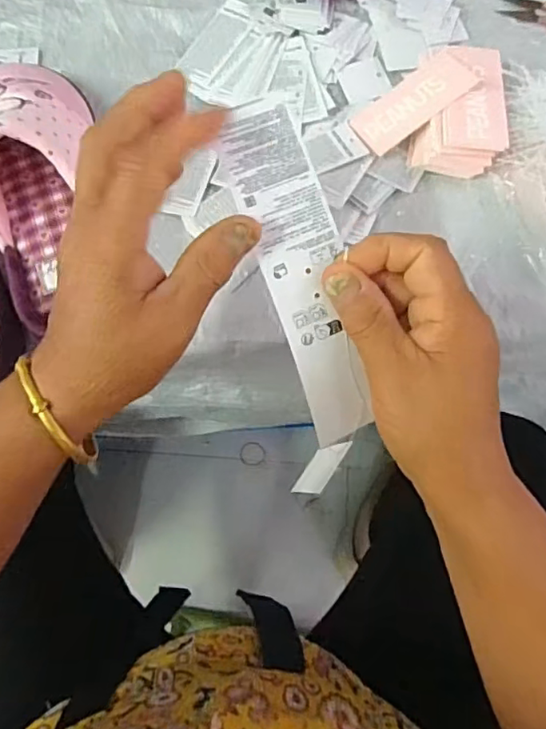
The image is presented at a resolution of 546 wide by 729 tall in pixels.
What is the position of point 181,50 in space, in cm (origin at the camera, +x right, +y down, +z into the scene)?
(-8.0, -27.5, 45.3)

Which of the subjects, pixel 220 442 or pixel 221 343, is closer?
pixel 221 343

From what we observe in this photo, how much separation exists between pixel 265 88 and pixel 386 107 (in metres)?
0.103

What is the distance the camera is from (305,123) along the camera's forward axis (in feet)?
1.410

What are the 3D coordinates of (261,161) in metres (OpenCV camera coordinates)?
(-0.005, -0.101, 0.264)

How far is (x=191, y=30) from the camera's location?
458 millimetres

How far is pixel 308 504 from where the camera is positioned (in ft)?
2.922

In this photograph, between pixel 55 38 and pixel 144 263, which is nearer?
pixel 144 263

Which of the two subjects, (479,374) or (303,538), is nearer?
(479,374)

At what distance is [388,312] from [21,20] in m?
0.450

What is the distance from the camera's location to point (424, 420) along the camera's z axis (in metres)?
0.260

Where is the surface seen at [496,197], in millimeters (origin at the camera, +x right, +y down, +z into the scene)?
(171, -128, 414)

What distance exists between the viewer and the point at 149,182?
0.230 m

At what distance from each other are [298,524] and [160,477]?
0.225m

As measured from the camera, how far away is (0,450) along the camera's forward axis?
25.6cm

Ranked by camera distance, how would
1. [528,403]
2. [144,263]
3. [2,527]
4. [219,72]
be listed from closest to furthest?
[144,263], [2,527], [219,72], [528,403]

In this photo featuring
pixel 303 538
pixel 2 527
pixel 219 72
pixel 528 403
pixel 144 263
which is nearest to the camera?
pixel 144 263

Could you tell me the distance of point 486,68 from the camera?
1.353ft

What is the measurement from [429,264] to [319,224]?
5.8 centimetres

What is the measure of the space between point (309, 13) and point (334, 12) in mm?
23

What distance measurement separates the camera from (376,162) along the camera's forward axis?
0.415 metres

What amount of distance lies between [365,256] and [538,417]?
0.497 meters

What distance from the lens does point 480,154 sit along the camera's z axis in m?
0.405
